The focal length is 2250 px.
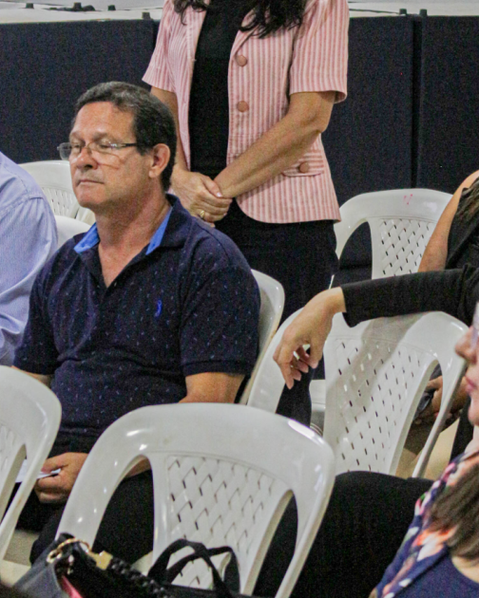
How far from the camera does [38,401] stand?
12.1 ft

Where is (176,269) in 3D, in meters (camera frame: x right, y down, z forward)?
(-0.12, -0.06, 4.21)

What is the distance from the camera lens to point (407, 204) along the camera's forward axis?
610 centimetres

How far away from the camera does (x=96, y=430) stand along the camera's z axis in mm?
4180

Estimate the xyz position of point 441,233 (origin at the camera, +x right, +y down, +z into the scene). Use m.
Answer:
(0.47, -0.15, 5.20)

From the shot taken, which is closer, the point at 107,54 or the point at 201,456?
the point at 201,456

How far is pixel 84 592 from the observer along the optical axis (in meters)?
2.71

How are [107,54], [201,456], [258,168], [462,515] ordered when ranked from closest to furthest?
[462,515] → [201,456] → [258,168] → [107,54]

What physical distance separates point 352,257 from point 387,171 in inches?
14.1

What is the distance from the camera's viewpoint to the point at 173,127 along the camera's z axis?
4.55m

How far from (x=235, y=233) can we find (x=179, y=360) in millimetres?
1055

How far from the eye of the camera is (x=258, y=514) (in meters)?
3.30

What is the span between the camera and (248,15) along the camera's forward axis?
5.09m

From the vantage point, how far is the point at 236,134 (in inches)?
203

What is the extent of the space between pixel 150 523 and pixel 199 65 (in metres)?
1.64

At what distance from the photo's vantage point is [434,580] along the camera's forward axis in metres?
2.62

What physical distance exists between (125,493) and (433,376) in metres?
1.21

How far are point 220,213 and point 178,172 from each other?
0.18 metres

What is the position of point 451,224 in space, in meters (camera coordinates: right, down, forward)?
(0.49, -0.17, 5.12)

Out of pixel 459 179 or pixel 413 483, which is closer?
pixel 413 483

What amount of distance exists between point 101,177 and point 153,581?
66.5 inches

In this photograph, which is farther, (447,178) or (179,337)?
(447,178)

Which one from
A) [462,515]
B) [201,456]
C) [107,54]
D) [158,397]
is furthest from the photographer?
[107,54]
